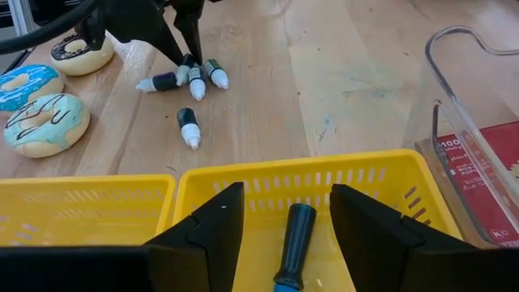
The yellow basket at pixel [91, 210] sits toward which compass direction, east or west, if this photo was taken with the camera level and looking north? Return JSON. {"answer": "west"}
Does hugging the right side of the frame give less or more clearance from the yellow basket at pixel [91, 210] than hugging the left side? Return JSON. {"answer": "more"}
